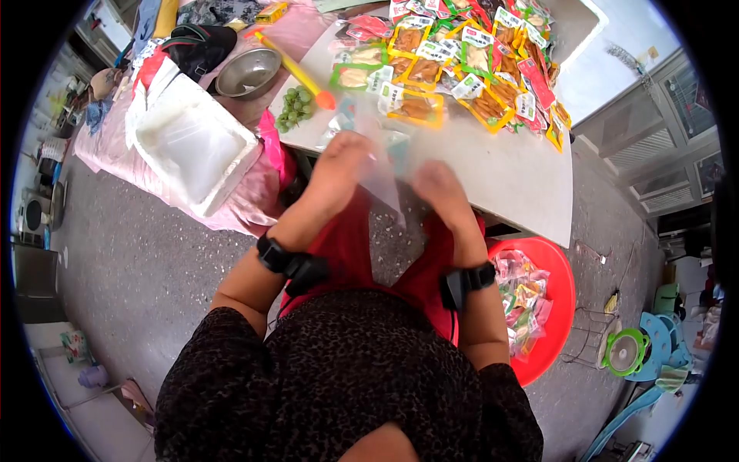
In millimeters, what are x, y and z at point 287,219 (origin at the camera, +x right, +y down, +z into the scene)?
(-98, -14, 269)

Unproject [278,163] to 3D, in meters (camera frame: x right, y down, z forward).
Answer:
(-0.195, -0.144, 0.459)

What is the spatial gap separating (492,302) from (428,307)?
153mm

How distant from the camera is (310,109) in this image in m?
0.432

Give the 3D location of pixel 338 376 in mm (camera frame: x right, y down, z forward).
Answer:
(-30, 134, 187)

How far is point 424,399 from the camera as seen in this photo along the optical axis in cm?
18.4

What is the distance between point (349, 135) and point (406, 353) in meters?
0.259

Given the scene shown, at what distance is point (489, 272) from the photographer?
31.6 centimetres

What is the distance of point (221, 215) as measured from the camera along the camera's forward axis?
0.469 meters

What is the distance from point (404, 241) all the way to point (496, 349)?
62.4 cm

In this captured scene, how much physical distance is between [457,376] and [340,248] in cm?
30.8

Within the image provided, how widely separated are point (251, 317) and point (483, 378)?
1.008ft

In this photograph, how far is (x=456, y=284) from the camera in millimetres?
312

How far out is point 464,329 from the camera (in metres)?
0.328

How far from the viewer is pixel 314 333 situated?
225mm

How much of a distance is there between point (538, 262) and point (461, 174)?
2.671ft

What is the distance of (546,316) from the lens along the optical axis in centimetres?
82.3

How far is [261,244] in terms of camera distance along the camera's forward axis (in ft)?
0.898
